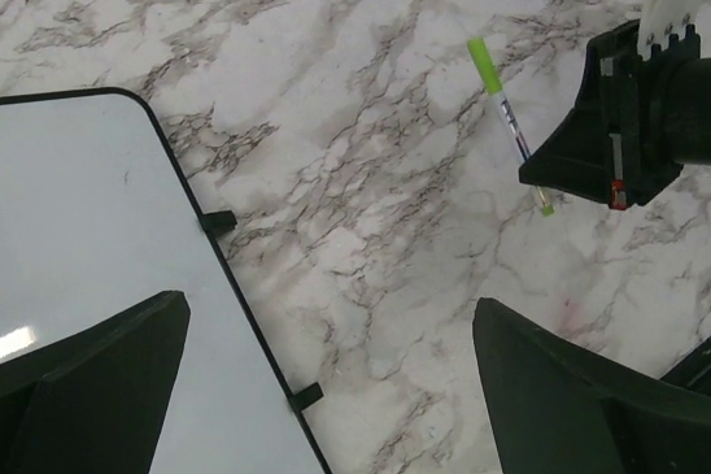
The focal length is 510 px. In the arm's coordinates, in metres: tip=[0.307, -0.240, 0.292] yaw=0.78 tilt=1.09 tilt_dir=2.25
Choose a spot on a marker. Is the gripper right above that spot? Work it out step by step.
Marker: at (479, 51)
Going straight down, the gripper lands at: (276, 338)
Gap right in the image ≈ 0.137 m
Gap up in the image ≈ 0.203 m
Image right, in the arm's axes = (cos(yaw), sin(yaw)) = (cos(0.78), sin(0.78)) = (0.711, 0.703)
Image up, in the arm's axes = (-sin(yaw), cos(yaw)) = (-0.703, 0.711)
Move = gap right * image right + gap up * image up = 0.137 * (0.711, 0.703) + 0.203 * (-0.703, 0.711) = (-0.045, 0.241) m
Goal = tip + move = (0.307, -0.240) + (-0.045, 0.241) = (0.262, 0.001) m
Distance to move = sqrt((-0.045)^2 + 0.241^2) = 0.245 m
Lined up (within 0.02 m)? 0.245 >= 0.02, so no
